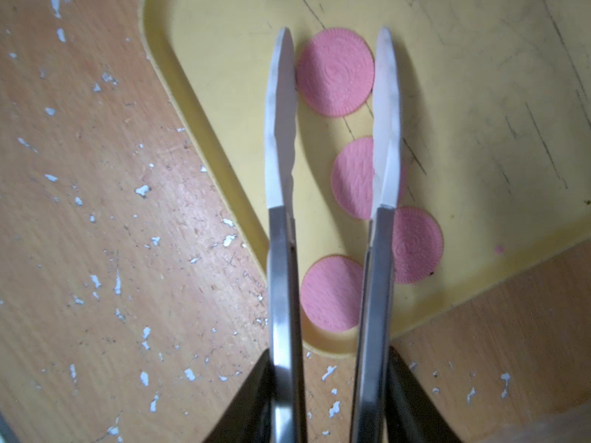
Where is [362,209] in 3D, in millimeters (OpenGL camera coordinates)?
(40, 7, -142)

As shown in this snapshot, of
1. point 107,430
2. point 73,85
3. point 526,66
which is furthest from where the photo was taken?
point 107,430

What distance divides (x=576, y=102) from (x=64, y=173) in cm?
29.8

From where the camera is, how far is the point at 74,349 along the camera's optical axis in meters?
0.174

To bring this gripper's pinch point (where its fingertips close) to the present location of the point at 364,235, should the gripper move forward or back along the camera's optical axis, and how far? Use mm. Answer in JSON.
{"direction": "forward", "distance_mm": 50}

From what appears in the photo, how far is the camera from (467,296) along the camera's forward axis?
0.448 feet

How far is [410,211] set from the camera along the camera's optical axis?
13.8 cm

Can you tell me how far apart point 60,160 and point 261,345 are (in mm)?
156

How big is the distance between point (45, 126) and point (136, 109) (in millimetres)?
53

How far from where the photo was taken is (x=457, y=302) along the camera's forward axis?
13.7 centimetres

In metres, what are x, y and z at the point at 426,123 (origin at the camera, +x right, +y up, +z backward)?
(0.075, 0.052, -0.134)

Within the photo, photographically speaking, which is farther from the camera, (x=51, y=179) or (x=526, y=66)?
(x=51, y=179)

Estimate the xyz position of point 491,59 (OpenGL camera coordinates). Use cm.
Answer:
(11.0, 8.4, -12.6)

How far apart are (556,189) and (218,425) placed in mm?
195

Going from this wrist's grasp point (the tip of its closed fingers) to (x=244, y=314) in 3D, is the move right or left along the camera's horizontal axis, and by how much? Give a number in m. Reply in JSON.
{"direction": "left", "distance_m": 0.042}

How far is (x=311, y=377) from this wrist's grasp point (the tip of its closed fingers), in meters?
0.077

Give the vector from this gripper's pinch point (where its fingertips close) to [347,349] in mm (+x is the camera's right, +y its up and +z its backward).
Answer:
(20, -22, -53)

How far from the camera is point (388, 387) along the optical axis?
0.079 m

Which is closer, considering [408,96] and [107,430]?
[408,96]

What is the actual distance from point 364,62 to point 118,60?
137 mm

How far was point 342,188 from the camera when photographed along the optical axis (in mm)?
142

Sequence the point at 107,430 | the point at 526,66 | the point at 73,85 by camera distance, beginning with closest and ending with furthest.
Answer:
the point at 526,66
the point at 73,85
the point at 107,430

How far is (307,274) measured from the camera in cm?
14.8

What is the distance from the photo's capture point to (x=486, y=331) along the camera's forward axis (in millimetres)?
144

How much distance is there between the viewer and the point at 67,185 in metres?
0.162

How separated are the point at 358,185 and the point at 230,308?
0.345 feet
